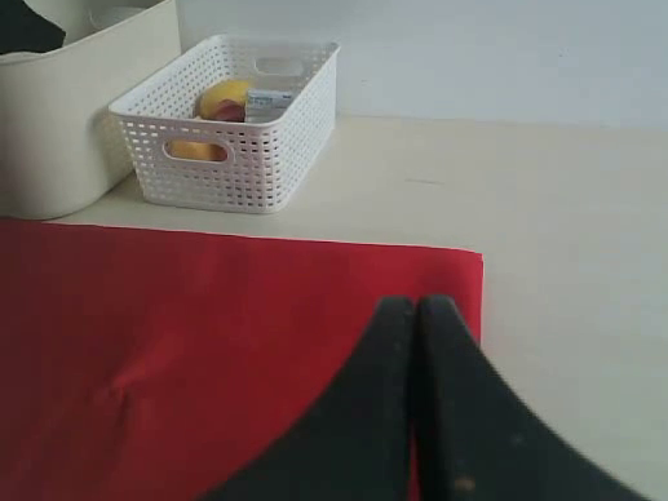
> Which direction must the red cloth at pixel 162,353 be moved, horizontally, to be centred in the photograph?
right
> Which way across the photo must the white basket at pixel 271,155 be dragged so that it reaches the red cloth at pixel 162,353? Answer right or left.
left
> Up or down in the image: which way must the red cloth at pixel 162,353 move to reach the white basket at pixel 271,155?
up
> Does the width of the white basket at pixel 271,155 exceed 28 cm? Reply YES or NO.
NO
